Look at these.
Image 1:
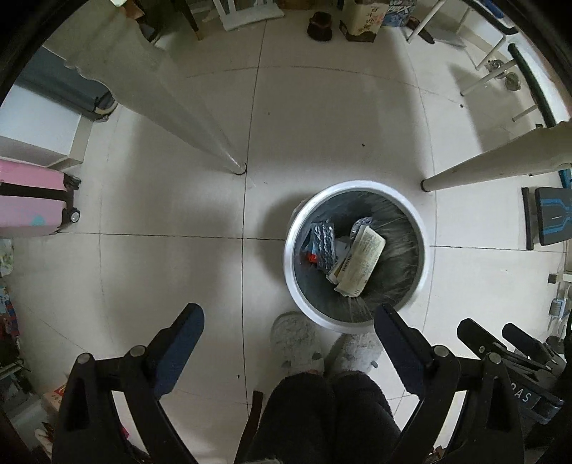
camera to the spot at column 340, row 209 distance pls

About 17.6 inches

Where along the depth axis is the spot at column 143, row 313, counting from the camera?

About 23.8 inches

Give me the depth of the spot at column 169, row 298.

About 23.5 inches

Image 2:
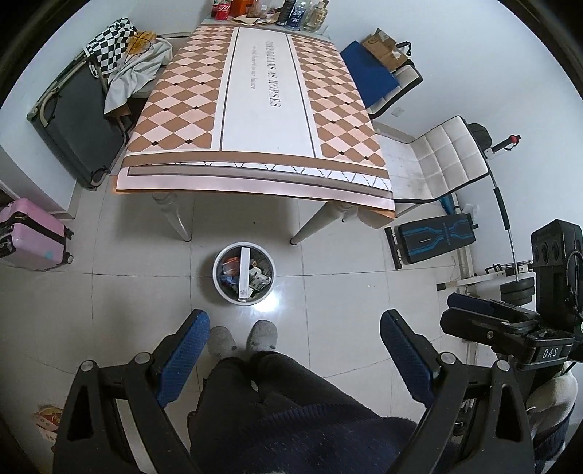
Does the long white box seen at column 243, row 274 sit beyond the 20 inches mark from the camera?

Yes

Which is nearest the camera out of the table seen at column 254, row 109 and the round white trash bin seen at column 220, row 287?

The table

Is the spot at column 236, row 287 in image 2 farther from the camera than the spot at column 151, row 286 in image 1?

Yes

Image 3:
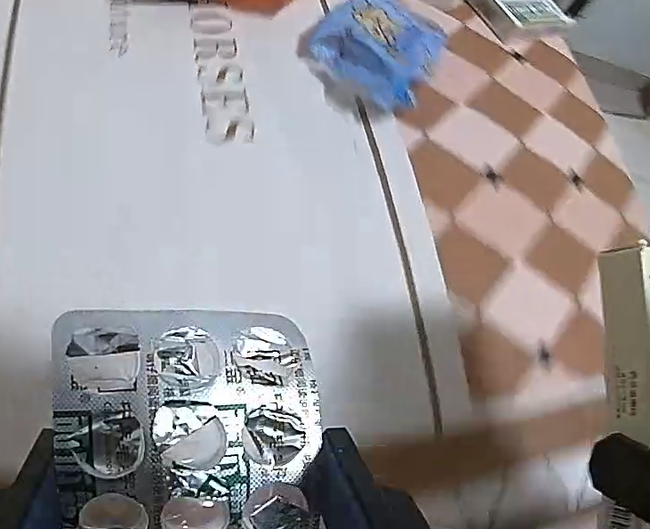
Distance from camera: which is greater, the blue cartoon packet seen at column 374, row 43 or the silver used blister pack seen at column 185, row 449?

The blue cartoon packet

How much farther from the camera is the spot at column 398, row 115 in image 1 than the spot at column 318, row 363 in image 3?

10.4 inches

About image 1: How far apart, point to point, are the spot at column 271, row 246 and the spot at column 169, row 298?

About 14.2 inches

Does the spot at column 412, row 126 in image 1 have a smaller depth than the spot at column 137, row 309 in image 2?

Yes

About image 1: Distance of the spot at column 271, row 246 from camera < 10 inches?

No

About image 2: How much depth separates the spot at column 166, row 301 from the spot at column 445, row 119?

About 20.0 inches

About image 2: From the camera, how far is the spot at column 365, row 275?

About 49.1 inches

